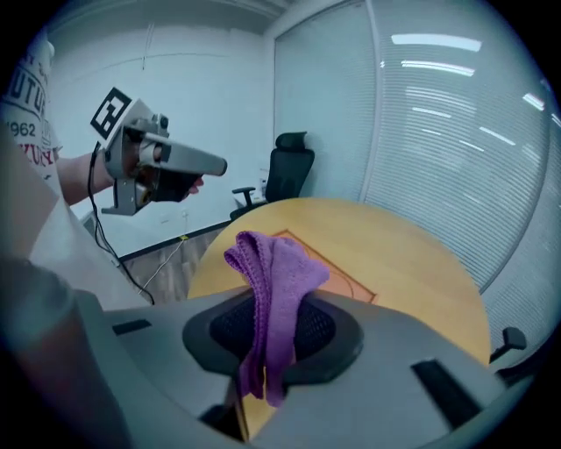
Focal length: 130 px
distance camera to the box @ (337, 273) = 23.8 centimetres
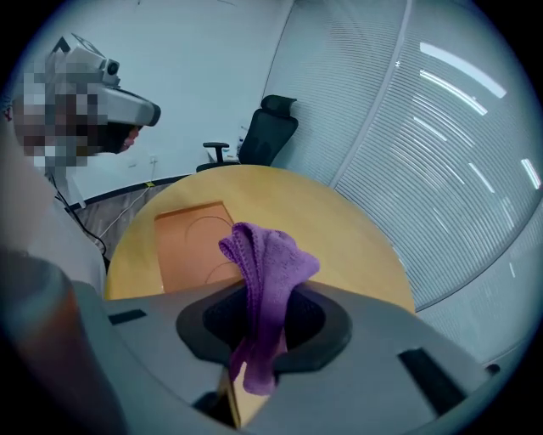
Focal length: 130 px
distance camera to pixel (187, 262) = 17.4 centimetres
